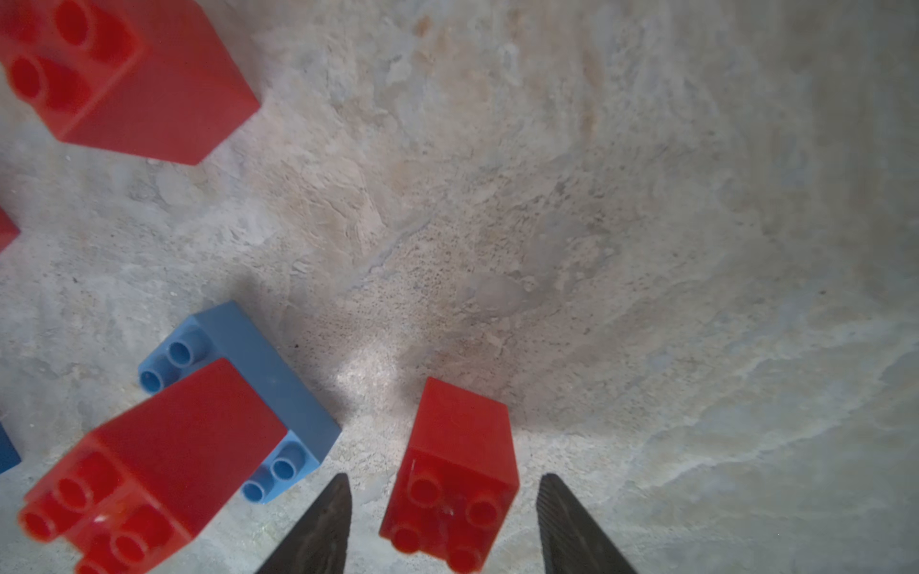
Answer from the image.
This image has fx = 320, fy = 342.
Which is the closer one to the gripper tips, the red brick at 457,477 or the light blue brick at 279,377? Reply in plain English.
Pretty sure it's the red brick.

